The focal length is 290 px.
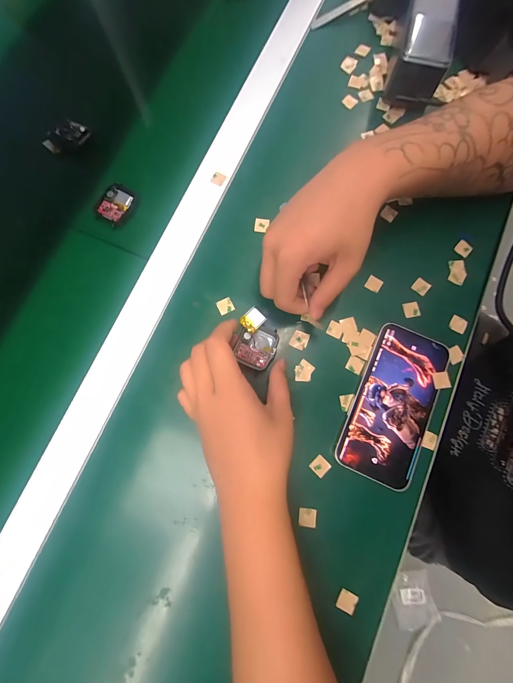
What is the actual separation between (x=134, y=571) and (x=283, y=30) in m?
0.95

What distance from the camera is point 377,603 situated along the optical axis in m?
0.25

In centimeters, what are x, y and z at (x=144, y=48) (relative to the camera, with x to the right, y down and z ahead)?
(-27.8, -72.6, 70.7)

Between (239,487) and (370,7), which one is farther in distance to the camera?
(370,7)

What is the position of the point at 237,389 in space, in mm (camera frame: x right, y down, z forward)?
(-15, 37, 221)

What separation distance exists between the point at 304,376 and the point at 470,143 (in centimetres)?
23.8

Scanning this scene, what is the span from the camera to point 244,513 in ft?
0.68

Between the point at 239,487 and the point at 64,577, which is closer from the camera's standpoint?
the point at 239,487

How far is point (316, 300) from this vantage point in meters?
0.26

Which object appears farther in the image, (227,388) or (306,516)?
(306,516)

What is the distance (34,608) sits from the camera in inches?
17.70

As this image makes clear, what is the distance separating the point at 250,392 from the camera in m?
0.23

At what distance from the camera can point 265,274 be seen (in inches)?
10.08

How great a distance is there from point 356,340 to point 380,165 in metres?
0.15

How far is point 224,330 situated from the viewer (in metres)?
0.24

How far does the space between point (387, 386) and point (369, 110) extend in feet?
1.06

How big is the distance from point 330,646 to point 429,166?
0.40 m

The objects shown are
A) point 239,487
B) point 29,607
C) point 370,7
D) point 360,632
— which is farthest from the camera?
point 29,607

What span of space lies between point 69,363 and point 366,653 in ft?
2.24

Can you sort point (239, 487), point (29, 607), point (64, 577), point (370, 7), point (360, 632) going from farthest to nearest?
point (64, 577) > point (29, 607) > point (370, 7) > point (360, 632) > point (239, 487)

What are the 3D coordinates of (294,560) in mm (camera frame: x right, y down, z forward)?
(27, 155, 202)

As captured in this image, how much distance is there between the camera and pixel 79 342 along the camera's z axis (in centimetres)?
65.5

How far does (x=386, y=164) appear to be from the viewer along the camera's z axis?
0.21m
